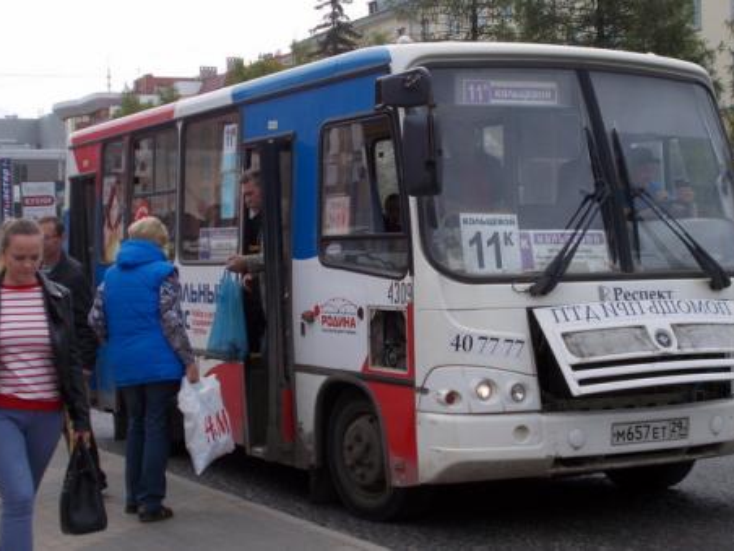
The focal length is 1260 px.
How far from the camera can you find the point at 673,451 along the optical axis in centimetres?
715

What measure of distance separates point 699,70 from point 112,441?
21.9 feet

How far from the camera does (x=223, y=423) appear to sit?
7877mm

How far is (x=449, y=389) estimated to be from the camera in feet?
22.1

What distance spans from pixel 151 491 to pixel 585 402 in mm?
2605

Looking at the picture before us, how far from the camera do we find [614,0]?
116 feet

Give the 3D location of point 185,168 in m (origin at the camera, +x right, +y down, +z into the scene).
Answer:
(-1.41, -0.83, 9.82)

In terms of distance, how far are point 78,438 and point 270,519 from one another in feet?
6.46

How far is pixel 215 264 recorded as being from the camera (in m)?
9.29

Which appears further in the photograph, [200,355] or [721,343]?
[200,355]

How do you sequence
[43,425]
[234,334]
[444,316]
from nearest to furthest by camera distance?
[43,425], [444,316], [234,334]

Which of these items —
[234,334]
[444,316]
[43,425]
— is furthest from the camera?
[234,334]

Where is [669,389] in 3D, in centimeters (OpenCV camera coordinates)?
(170, 64, 705)

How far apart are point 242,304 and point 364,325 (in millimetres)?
1480

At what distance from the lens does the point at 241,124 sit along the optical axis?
8.98 metres

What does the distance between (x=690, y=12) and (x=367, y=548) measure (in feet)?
108

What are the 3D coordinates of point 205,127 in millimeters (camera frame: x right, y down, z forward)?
(-1222, -1117, 9532)

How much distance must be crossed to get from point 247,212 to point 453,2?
31690 millimetres

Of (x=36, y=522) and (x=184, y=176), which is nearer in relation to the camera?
(x=36, y=522)

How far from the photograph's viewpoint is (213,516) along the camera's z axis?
7553 mm

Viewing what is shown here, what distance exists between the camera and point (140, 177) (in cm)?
1071

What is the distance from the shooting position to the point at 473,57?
7.17 m

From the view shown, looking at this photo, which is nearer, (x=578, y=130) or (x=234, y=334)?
(x=578, y=130)
